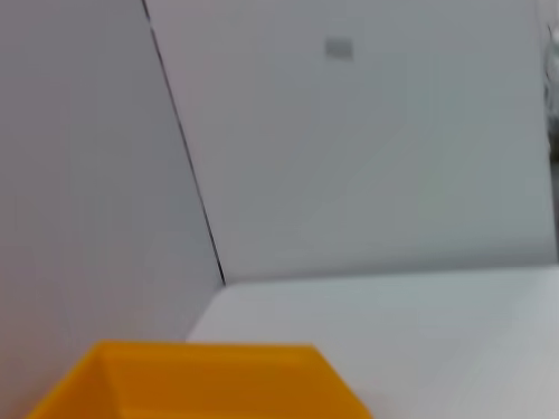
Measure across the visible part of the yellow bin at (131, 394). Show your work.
True span ≈ 21.6 cm
Edge pixels: (48, 394), (352, 394)
Span in pixels = 352 − 48 = 304 px
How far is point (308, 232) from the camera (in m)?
0.815
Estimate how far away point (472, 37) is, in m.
0.692
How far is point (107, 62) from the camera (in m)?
0.652
